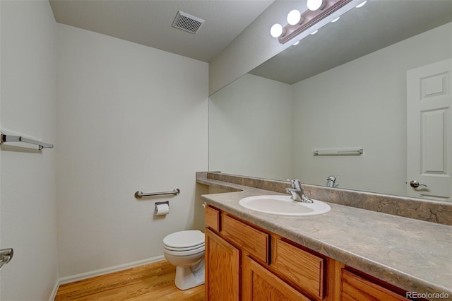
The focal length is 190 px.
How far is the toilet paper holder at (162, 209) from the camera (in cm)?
218.0
